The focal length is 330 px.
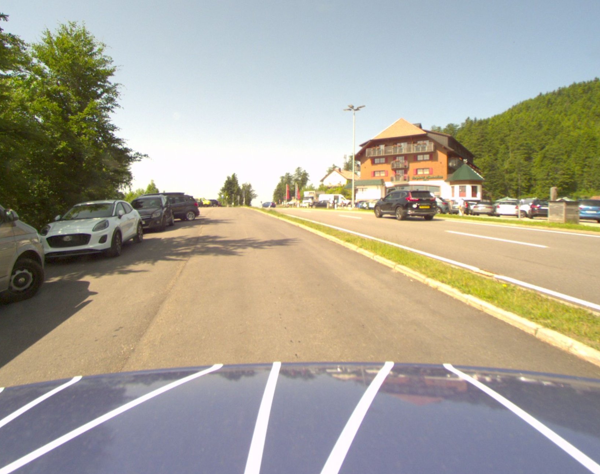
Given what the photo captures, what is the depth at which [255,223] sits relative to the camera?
18.2 meters

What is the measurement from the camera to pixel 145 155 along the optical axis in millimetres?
17187

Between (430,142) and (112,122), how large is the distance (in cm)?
6385

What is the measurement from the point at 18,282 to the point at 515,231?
15.1 meters

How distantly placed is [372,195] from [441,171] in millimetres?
14523

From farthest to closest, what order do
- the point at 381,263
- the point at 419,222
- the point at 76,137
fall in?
the point at 419,222 > the point at 76,137 > the point at 381,263

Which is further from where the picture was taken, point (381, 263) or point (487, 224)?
point (487, 224)

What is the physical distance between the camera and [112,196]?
3634cm

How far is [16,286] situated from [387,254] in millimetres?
6942

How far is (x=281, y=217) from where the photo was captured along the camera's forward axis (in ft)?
70.2

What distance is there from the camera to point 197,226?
1667cm

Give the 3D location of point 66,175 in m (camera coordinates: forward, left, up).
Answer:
(12.00, 8.98, 2.34)

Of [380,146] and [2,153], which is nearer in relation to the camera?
[2,153]

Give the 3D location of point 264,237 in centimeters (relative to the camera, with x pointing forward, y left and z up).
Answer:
(1218, 131, 4)

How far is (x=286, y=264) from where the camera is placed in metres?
7.84

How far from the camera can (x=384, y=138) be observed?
7078 centimetres

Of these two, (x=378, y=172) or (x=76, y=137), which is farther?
(x=378, y=172)

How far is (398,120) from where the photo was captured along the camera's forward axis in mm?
70727

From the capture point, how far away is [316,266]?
24.7 ft

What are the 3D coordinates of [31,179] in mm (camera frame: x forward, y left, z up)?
(13637, 11812, 2502)

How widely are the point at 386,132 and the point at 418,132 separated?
686 centimetres

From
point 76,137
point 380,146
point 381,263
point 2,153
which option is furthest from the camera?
point 380,146

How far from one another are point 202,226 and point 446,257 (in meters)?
11.8
